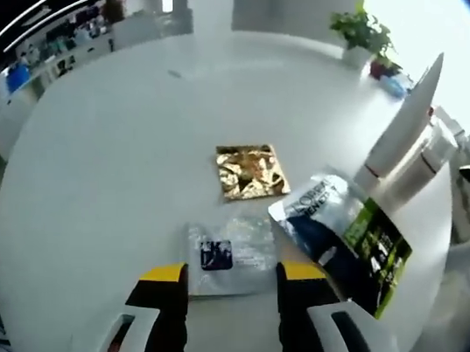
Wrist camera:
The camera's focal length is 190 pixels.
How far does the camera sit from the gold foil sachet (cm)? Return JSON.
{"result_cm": 18.0}

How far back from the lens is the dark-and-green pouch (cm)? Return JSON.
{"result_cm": 14.1}

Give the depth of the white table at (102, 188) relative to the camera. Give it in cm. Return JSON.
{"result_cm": 16.2}

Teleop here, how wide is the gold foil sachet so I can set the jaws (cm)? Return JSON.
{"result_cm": 6.5}

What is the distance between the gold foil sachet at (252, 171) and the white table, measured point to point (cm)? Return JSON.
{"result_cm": 15.5}

